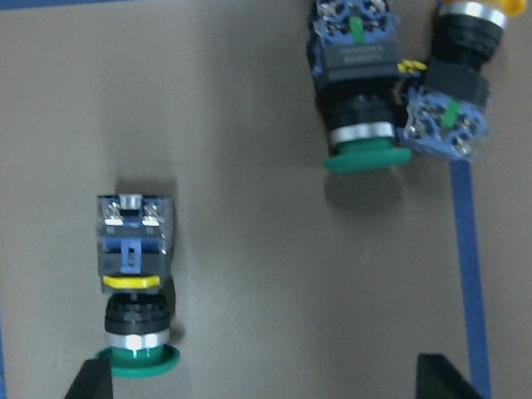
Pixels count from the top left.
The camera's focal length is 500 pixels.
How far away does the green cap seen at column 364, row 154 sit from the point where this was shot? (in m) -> Looking through the camera, the green cap seen at column 364, row 154 is about 0.224 m away.
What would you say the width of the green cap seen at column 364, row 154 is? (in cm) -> For the green cap seen at column 364, row 154, the width is 1.4 cm.
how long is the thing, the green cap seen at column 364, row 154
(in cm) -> Physically, the green cap seen at column 364, row 154 is about 3.7 cm in length.
